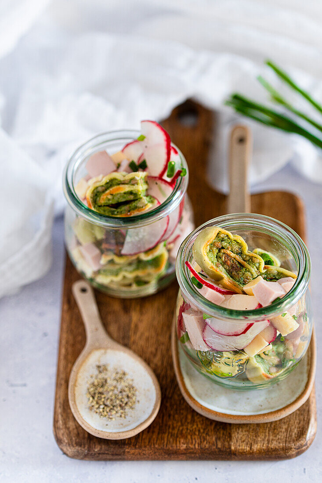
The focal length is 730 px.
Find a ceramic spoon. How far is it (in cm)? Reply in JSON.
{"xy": [113, 360], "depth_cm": 51.7}
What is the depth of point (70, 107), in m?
0.631
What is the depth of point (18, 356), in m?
0.560
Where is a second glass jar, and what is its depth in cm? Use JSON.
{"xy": [118, 232], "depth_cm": 49.2}
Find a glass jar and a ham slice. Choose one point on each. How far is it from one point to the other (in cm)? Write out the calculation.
Glass jar: pixel (292, 303), depth ≈ 43.1 cm
Ham slice: pixel (195, 329), depth ≈ 45.5 cm
Gap across the image ≈ 5.9 cm
Depth gap = 45.5 − 43.1 = 2.4 cm
Total distance = √(gap across the image² + depth gap²) = √(5.9² + 2.4²) = 6.4 cm
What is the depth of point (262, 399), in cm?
48.6
